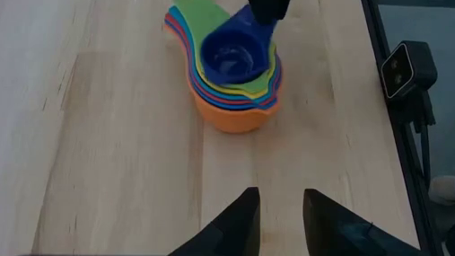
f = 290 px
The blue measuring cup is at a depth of 249 mm.
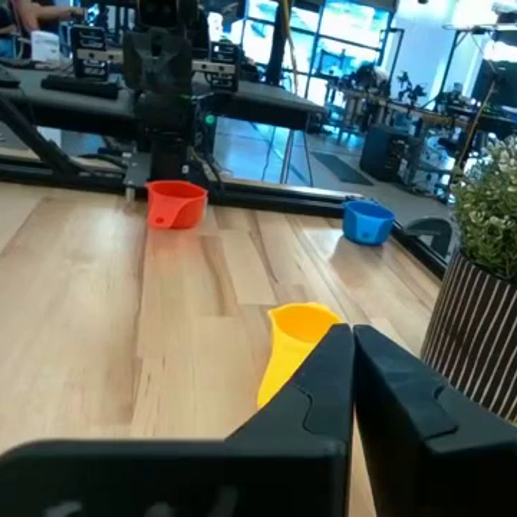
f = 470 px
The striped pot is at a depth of 362 mm.
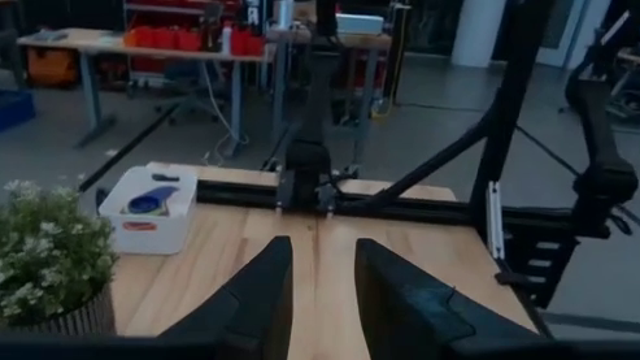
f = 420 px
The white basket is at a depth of 706 mm.
